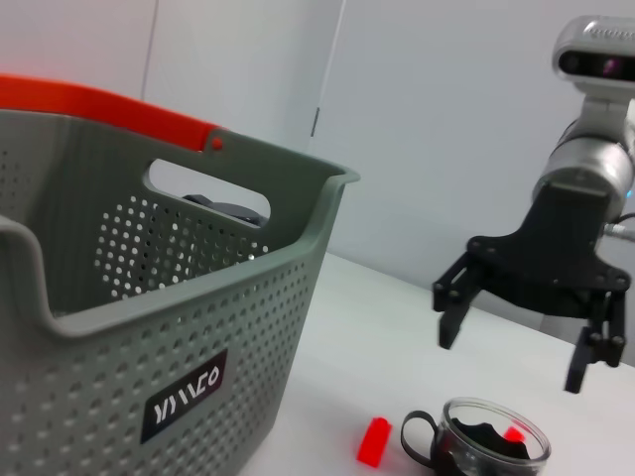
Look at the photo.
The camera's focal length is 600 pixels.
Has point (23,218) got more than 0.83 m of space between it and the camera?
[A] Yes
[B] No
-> [B]
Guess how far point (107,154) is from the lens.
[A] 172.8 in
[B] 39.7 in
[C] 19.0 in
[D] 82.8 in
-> [C]
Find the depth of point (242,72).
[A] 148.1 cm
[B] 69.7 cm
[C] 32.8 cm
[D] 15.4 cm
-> [B]
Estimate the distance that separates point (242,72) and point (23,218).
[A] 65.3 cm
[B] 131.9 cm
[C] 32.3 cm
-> [C]
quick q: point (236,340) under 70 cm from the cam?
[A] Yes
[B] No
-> [A]
